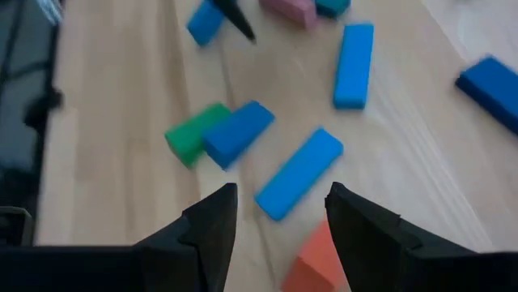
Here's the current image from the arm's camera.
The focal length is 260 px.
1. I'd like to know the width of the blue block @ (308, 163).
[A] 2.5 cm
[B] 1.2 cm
A
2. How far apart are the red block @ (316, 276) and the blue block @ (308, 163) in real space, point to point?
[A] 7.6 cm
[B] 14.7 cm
A
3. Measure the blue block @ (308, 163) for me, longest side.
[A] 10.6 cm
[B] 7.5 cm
B
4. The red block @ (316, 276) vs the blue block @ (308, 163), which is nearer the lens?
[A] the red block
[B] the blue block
A
